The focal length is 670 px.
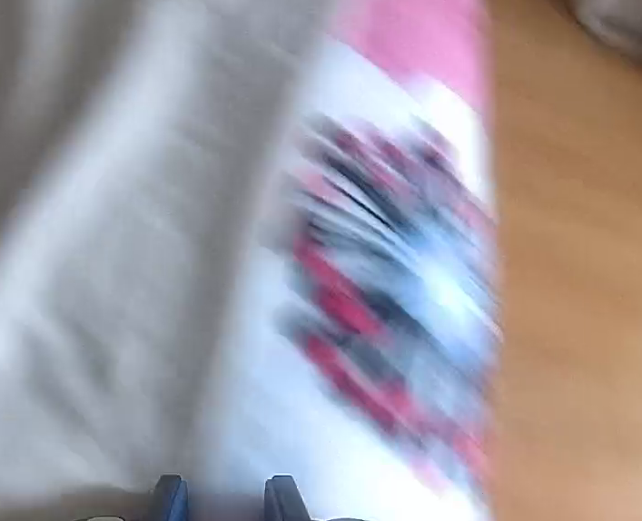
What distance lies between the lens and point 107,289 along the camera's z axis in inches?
7.33

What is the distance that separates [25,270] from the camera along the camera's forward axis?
0.610 ft

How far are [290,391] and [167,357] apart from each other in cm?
3.5

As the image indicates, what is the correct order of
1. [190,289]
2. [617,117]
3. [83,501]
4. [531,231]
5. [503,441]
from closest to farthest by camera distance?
[83,501], [190,289], [503,441], [531,231], [617,117]

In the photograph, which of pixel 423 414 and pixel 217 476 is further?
pixel 423 414

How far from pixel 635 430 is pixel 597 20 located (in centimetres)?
100.7

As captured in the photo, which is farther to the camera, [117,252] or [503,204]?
[503,204]

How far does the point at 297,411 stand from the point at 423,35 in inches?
8.05

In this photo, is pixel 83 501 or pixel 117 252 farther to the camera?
pixel 117 252

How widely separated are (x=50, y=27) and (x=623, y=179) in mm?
1127

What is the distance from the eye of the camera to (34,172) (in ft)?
0.684

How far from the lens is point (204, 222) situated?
207mm

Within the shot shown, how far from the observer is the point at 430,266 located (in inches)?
9.21

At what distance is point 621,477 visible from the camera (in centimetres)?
80.8

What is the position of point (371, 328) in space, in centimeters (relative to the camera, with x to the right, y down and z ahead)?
(1.6, 2.0, 20.7)

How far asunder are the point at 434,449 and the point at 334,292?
5.7 centimetres

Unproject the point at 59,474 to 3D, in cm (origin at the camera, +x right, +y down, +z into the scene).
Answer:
(-6.5, 5.3, 15.6)

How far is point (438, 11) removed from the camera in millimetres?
335

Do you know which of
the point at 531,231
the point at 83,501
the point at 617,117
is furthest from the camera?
the point at 617,117

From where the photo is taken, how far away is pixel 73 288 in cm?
18.5

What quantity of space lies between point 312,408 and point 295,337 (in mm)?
22

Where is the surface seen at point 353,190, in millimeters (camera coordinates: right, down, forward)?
(11, -24, 231)

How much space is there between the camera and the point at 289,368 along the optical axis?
0.615ft
